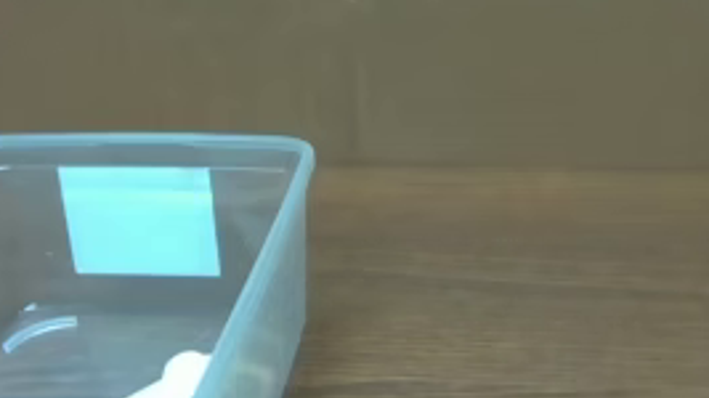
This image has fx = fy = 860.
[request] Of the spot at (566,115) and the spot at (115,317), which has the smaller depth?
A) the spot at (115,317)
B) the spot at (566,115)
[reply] A
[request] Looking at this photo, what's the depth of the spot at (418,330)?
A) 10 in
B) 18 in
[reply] B
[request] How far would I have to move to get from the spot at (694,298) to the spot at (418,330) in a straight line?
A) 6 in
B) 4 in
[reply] A
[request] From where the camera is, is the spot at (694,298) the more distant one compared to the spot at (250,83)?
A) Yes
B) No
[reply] B
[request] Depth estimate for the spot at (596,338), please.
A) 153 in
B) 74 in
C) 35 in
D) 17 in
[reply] D
